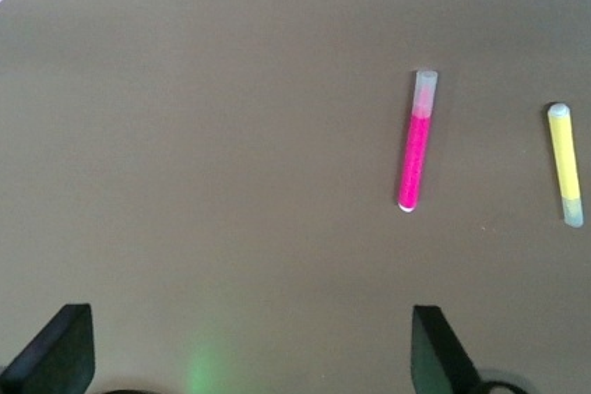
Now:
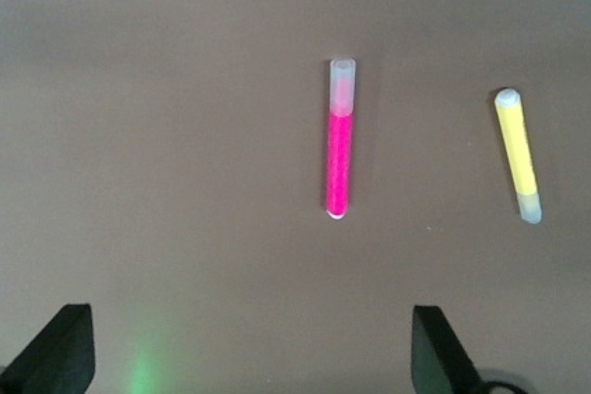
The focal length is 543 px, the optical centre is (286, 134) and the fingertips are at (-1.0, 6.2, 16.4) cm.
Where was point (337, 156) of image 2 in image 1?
[413, 154]
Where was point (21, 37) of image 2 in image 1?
[175, 38]
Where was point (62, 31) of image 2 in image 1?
[208, 35]
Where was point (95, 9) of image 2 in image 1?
[237, 18]
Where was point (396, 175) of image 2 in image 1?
[460, 175]
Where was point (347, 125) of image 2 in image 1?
[425, 127]
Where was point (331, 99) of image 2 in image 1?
[414, 103]
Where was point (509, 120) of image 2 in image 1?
[559, 130]
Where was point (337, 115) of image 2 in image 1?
[418, 117]
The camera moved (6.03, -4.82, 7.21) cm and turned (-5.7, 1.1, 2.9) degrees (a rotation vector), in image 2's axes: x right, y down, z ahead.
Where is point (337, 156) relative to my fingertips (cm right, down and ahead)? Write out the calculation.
Same point in image 1: (413, 154)
Lens distortion: small
Corrected for the turn = (413, 154) rotated by (5.7, -1.1, -2.9) degrees = (402, 94)
Shift in x = 402 - 337 = 65 px
Pixels from centre = 402 - 286 = 116 px
Depth = (focal length * move right - pixels from centre * move ahead) / shift = (543 * 6.03 - 116 * 7.21) / 65 = (3274.29 - 836.36) / 65 = 2437.93 / 65 = 37.5 cm
Right of the camera = (x - centre x) * depth / focal length = (337 - 286) * 37.5 / 543 = 3.5 cm
Down from the camera = (y - centre y) * depth / focal length = (156 - 134) * 37.5 / 543 = 1.5 cm
Offset = (right, down, depth) - fingertips = (3.5, 1.5, 37.5) - (-1.0, 6.2, 16.4) = (4.5, -4.7, 21.1) cm
Is that point where the fingertips would close? no
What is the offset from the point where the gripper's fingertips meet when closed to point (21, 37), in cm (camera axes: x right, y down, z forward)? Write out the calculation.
Same point in image 1: (175, 38)
Lens distortion: small
Corrected for the turn = (175, 38) rotated by (5.7, -1.1, -2.9) degrees = (155, -13)
Shift in x = 155 - 21 = 134 px
Pixels from centre = 155 - 286 = -131 px
Depth = (focal length * move right - pixels from centre * move ahead) / shift = (543 * 6.03 - (-131) * 7.21) / 134 = (3274.29 - (-944.51)) / 134 = 4218.8 / 134 = 31.5 cm
Right of the camera = (x - centre x) * depth / focal length = (21 - 286) * 31.5 / 543 = -15.4 cm
Down from the camera = (y - centre y) * depth / focal length = (37 - 134) * 31.5 / 543 = -5.6 cm
Offset = (right, down, depth) - fingertips = (-15.4, -5.6, 31.5) - (-1.0, 6.2, 16.4) = (-14.4, -11.8, 15.1) cm
Is that point where the fingertips would close? no
